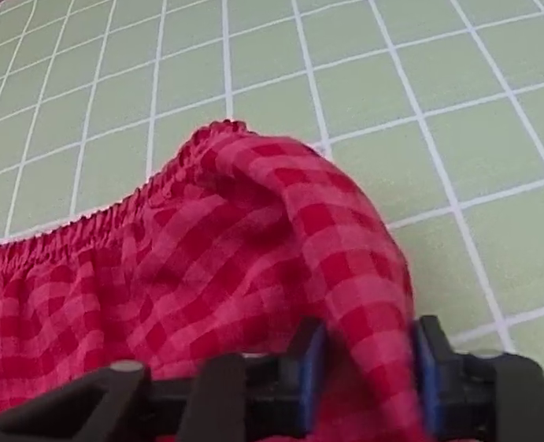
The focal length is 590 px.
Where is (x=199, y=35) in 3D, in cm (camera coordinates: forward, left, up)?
(29.9, 4.1, 9.7)

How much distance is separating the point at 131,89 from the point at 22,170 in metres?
0.069

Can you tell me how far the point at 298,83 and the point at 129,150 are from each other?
82 millimetres

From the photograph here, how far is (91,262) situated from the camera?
201mm

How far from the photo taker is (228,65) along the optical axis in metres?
0.275

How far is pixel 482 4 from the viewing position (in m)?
0.253

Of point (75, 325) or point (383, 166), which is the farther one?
point (383, 166)

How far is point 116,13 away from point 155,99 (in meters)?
0.110

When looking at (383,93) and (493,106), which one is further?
(383,93)

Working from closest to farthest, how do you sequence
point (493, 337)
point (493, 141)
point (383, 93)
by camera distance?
point (493, 337) → point (493, 141) → point (383, 93)

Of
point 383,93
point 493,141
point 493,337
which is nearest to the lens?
point 493,337

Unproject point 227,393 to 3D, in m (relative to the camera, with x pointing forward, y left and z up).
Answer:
(0.084, 0.007, -0.025)

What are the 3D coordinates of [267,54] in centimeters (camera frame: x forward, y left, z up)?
(27.2, 0.4, 7.9)

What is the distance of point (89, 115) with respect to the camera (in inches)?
11.25

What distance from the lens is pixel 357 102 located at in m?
0.235

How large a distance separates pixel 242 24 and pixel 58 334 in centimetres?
18.9

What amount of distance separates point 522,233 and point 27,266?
0.605 ft

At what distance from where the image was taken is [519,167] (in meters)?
0.193

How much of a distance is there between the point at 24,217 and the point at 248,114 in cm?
11.5

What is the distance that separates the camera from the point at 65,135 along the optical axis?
0.923 ft

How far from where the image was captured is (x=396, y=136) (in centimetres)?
21.7

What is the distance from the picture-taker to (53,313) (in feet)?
0.602
